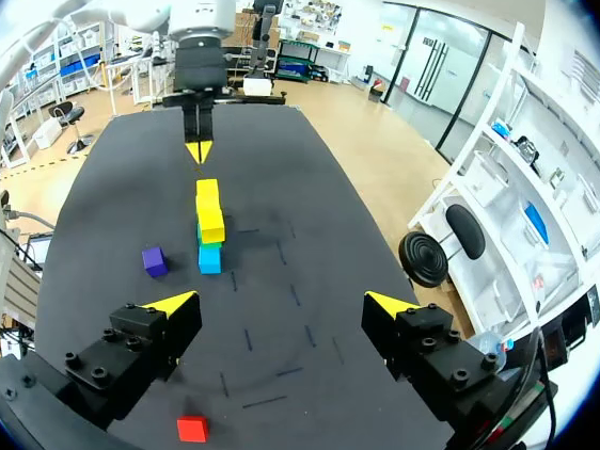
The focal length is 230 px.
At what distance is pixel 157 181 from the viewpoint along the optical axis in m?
0.392

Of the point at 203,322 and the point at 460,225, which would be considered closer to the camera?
the point at 203,322

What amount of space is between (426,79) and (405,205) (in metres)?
2.909

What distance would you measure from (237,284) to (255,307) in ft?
0.145

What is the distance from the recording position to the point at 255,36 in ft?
5.593

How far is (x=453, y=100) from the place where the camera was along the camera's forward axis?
8.373 ft

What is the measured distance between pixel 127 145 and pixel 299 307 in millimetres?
570

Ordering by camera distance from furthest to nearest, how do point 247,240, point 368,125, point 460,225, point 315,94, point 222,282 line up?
point 315,94 > point 368,125 > point 460,225 > point 247,240 > point 222,282

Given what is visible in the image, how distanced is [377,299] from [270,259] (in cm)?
27.0

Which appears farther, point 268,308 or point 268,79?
point 268,79

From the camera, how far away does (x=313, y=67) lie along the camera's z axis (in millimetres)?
3491

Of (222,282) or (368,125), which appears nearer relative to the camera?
(222,282)

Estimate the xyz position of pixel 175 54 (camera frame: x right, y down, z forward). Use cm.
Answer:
(-15.0, -20.8, 18.5)

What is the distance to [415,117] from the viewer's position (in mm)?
3281

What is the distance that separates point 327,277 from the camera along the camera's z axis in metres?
0.355

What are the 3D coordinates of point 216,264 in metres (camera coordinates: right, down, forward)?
(-0.116, 0.057, 0.297)

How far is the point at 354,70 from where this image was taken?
12.733ft

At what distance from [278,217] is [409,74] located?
14.551ft

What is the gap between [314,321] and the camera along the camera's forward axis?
0.304 metres

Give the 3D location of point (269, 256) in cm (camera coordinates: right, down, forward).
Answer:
(-4.8, 5.0, 35.5)

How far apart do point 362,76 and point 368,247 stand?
491.4 cm

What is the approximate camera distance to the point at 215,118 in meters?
0.587

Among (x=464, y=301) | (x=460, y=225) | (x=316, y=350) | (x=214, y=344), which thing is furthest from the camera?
(x=464, y=301)
